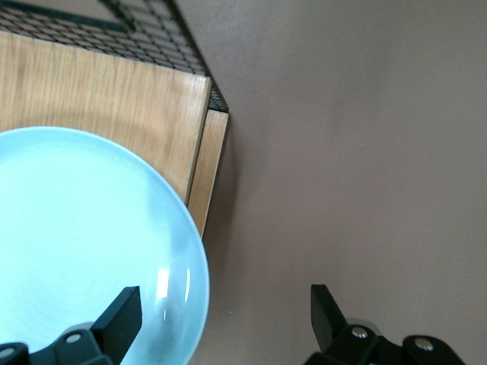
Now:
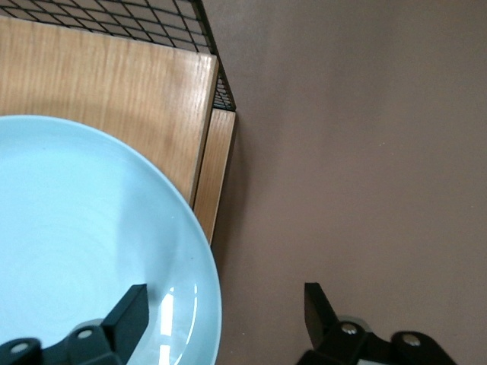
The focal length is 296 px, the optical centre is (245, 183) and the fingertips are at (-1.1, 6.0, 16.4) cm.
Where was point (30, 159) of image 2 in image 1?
[51, 161]
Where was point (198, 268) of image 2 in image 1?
[190, 255]
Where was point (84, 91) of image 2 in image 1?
[96, 104]
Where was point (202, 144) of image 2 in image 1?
[196, 150]
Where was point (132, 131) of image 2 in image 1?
[137, 140]
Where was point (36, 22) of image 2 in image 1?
[56, 42]
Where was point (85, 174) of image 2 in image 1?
[97, 175]
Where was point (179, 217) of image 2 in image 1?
[176, 213]
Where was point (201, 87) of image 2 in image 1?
[196, 104]
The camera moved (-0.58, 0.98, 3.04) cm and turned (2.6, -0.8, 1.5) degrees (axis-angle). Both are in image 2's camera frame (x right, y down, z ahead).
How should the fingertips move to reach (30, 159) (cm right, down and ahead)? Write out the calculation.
Match in image 1: (51, 161)
Lens distortion: small
Corrected for the turn = (51, 161) rotated by (-2.6, 0.8, -1.5) degrees = (57, 180)
Shift in x = 57 - 30 = 27 px
Pixels from centre = 57 - 245 = -188 px
Depth = (focal length × move right - pixels from centre × move ahead) / shift = (296 × (-0.58) - (-188) × 3.04) / 27 = (-171.68 - (-571.52)) / 27 = 399.84 / 27 = 14.8 cm
Right of the camera ≈ -10.9 cm
Down from the camera ≈ -1.2 cm
Offset = (right, down, depth) - fingertips = (-10.9, -1.2, 14.8) - (-1.1, 6.0, 16.4) = (-9.8, -7.2, -1.6) cm
If I closed now, would that point be between the fingertips? no
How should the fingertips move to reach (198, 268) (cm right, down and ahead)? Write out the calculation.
Match in image 1: (190, 255)
Lens distortion: small
Corrected for the turn = (190, 255) rotated by (-2.6, 0.8, -1.5) degrees = (196, 271)
Shift in y = 271 - 268 = 3 px, too small to triangulate
Depth by eye ≈ 14.8 cm
Right of the camera = (x - centre x) × depth / focal length = (198 - 245) × 14.8 / 296 = -2.4 cm
Down from the camera = (y - centre y) × depth / focal length = (268 - 183) × 14.8 / 296 = 4.2 cm
Offset = (right, down, depth) - fingertips = (-2.4, 4.2, 14.8) - (-1.1, 6.0, 16.4) = (-1.3, -1.8, -1.6) cm
If I closed now, would that point be between the fingertips? no
